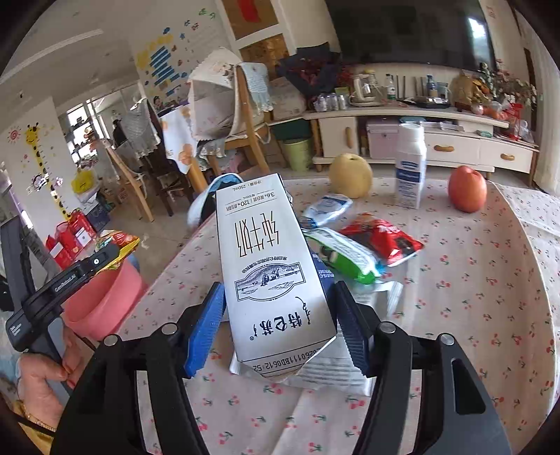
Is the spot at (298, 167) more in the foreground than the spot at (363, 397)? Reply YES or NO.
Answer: NO
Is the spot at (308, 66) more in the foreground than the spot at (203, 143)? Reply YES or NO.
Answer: YES
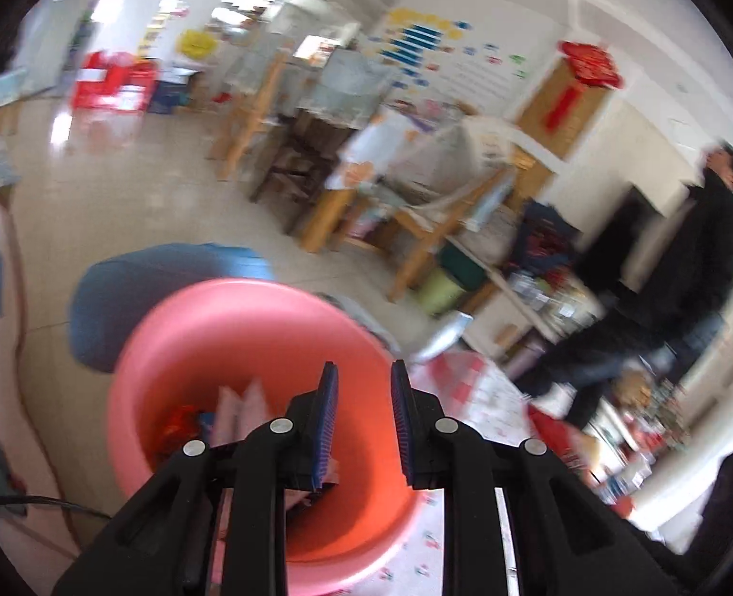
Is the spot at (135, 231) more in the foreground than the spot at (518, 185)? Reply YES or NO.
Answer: YES
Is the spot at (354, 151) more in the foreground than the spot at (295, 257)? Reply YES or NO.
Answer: YES
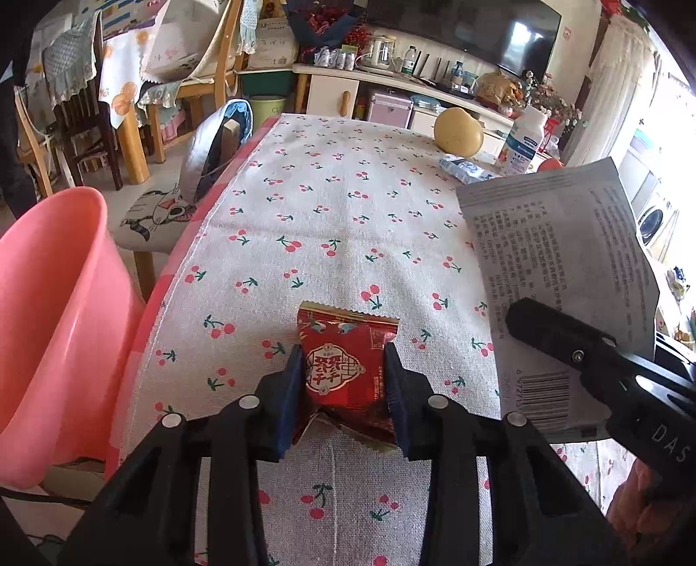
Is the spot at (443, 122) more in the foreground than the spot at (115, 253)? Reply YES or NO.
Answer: NO
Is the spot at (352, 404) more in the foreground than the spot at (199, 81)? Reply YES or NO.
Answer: YES
